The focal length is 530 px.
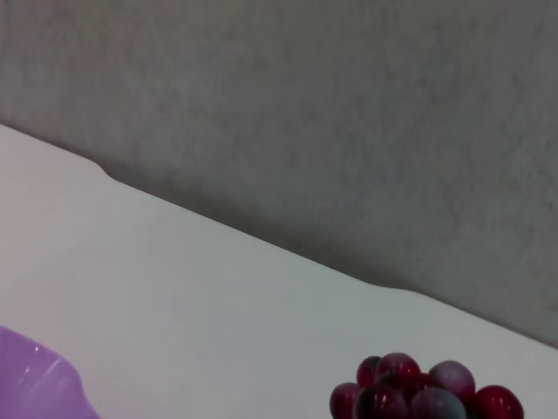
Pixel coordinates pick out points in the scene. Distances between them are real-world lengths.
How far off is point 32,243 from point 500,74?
42.8cm

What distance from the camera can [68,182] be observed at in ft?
1.920

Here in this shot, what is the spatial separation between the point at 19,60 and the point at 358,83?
432 mm

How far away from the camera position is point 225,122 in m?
0.578

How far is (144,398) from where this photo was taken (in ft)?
1.083

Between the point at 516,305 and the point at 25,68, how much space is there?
628 mm

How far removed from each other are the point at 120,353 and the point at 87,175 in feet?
1.013

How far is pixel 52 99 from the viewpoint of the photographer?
662 mm

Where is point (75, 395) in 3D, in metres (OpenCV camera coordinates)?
(-0.097, 0.086, 0.248)

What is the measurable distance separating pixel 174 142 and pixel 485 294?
1.233 ft

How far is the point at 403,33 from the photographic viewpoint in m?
0.479

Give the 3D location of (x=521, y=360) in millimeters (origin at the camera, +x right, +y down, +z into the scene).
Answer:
(217, 138, 489)

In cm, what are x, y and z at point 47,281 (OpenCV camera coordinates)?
(-18.5, 5.5, 41.5)

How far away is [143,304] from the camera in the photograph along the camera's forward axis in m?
0.419

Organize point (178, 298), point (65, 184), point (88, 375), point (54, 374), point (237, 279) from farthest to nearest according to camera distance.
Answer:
1. point (65, 184)
2. point (237, 279)
3. point (178, 298)
4. point (88, 375)
5. point (54, 374)

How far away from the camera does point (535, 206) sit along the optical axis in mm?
487

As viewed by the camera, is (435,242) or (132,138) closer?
(435,242)

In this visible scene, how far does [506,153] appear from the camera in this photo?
1.574ft

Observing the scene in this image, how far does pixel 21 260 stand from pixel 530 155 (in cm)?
44.2

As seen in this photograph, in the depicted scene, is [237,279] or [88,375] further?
[237,279]

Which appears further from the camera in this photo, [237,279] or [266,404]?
[237,279]

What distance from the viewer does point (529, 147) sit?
0.471 metres

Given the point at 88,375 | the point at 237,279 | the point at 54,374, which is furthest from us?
the point at 237,279
